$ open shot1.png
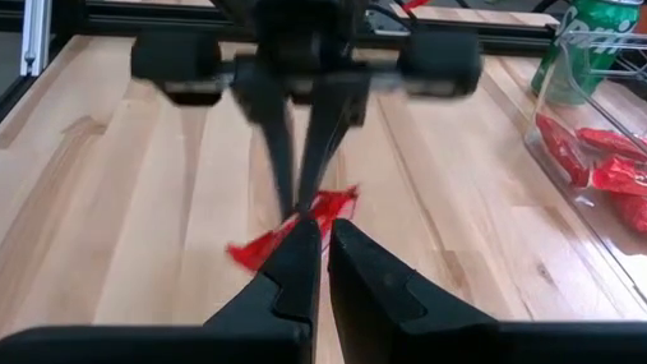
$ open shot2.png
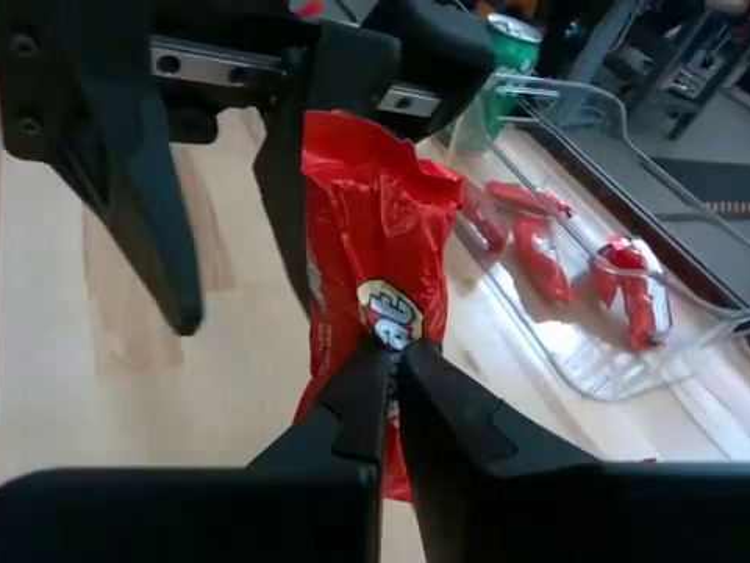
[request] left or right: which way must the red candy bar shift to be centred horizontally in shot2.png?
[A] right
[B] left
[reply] B
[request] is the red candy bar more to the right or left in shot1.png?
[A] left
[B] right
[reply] B
